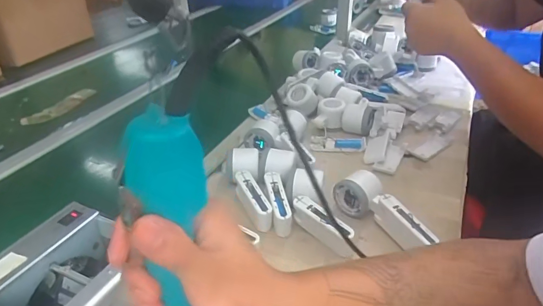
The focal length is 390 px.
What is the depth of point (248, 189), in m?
0.590
